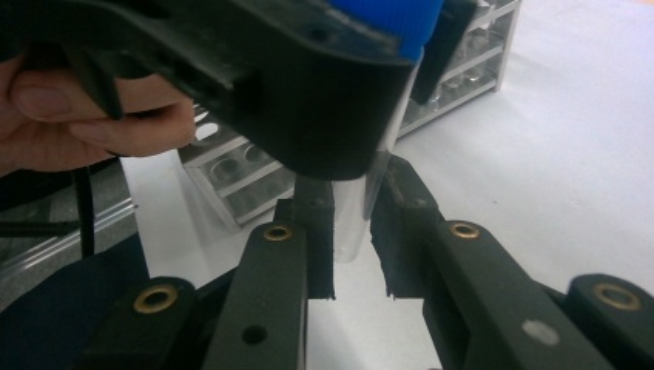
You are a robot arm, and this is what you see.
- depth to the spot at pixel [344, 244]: 10 cm
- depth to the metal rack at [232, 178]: 21 cm
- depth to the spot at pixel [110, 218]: 116 cm
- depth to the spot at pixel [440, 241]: 7 cm
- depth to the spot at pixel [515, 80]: 28 cm
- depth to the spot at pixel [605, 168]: 21 cm
